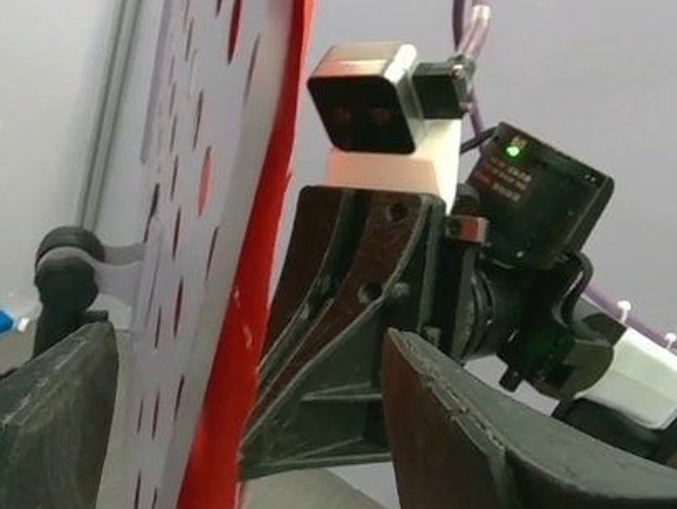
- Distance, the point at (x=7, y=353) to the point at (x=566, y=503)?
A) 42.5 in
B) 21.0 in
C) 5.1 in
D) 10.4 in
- A
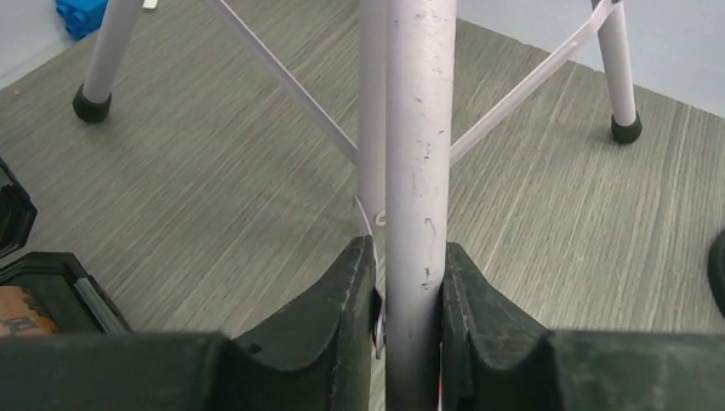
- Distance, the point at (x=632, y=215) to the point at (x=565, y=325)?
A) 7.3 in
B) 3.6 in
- B
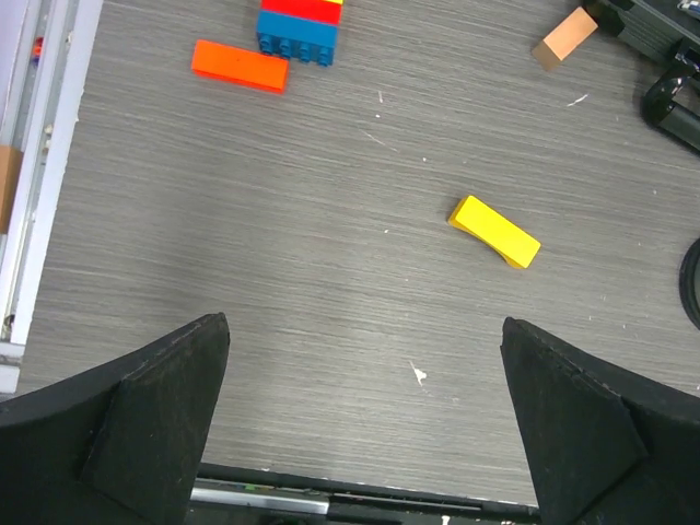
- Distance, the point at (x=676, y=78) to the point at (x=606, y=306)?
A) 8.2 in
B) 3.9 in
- A
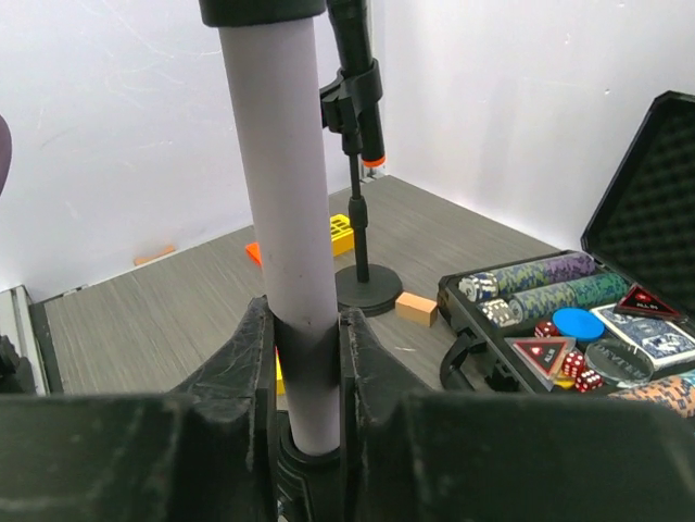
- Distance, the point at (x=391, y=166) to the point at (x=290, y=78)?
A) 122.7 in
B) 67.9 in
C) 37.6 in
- C
